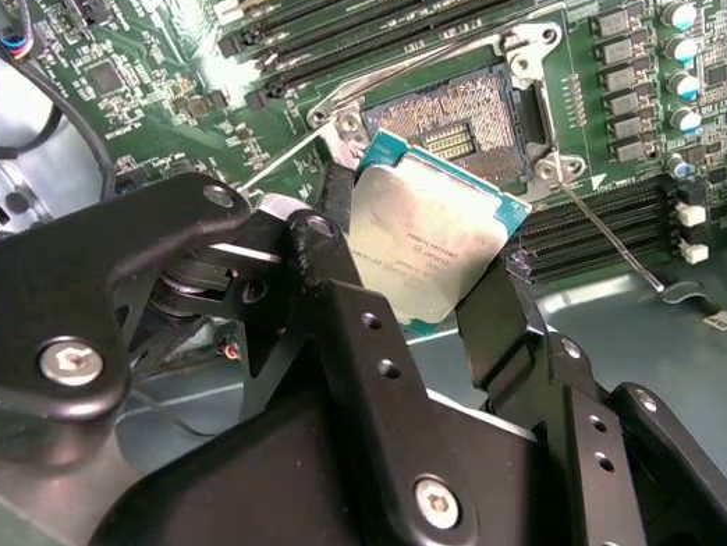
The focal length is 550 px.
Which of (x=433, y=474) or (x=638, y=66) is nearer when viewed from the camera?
(x=433, y=474)

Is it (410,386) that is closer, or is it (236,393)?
(410,386)

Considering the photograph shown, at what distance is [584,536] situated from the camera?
0.07m

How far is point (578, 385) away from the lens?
0.350ft

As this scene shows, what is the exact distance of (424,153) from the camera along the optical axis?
0.14 metres

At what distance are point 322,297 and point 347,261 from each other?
16 millimetres

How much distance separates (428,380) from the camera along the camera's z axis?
25.6cm

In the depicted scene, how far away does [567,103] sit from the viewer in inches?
8.48

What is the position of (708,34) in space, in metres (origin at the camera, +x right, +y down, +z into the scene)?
(0.128, -0.089, 0.198)

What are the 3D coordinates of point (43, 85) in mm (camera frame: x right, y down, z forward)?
(-125, -73, 216)

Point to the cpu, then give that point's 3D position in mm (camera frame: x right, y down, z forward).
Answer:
(431, 233), at (17, -10, 140)

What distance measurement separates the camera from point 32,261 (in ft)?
0.24

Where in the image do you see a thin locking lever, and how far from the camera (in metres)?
(607,230), 0.245 metres

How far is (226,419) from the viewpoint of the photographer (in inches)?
11.23

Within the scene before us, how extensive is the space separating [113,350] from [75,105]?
7.83 inches

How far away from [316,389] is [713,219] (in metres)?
0.23

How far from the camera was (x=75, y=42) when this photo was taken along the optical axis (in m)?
0.21

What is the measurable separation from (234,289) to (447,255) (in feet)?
0.19

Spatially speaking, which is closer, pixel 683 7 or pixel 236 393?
pixel 683 7
